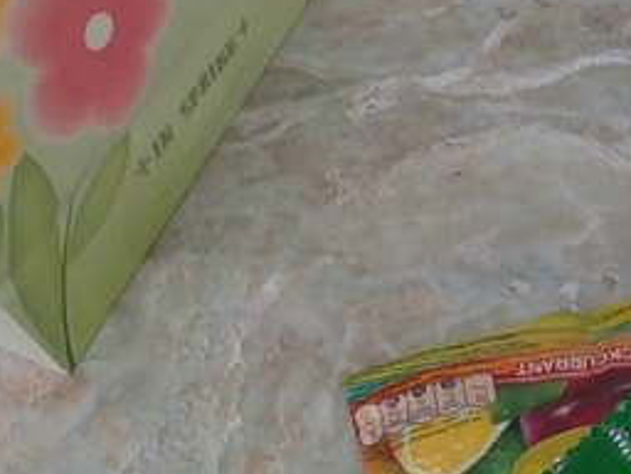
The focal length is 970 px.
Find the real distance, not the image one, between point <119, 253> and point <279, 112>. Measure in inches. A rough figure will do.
Point <119, 253> and point <279, 112> sit about 4 in from each other.
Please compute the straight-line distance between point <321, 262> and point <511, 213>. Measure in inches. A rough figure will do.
The estimated distance from point <511, 213> to point <321, 262> is 3 in.
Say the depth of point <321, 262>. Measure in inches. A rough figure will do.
From where the picture was taken, point <321, 262> is about 13 in away.
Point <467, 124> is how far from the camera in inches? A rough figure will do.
Along the camera's viewing axis, point <467, 124> is 14 in out.
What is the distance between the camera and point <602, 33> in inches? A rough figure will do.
The image puts point <602, 33> at a depth of 14 in.
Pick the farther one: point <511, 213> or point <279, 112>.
Between point <511, 213> and point <279, 112>, the greater distance from the camera belongs to point <279, 112>.
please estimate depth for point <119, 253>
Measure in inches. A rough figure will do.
Point <119, 253> lies at roughly 14 in from the camera.
